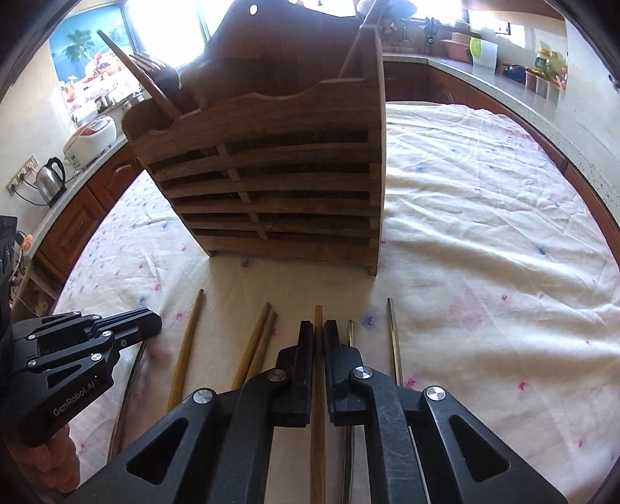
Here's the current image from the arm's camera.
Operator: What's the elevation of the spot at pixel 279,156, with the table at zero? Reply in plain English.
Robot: Its height is 8.4 cm.
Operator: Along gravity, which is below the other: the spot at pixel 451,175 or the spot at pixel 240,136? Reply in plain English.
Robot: It's the spot at pixel 451,175.
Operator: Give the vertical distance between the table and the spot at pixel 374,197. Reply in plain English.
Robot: Its height is 6.0 cm.
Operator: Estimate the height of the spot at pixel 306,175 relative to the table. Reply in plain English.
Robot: Its height is 7.2 cm.
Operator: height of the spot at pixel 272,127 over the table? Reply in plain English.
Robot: It's 9.9 cm up.
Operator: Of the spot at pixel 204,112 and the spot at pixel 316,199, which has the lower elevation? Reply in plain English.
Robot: The spot at pixel 316,199 is lower.
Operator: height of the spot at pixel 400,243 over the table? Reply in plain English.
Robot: Its height is 0.0 cm.
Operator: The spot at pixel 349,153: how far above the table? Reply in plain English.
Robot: Its height is 8.4 cm.
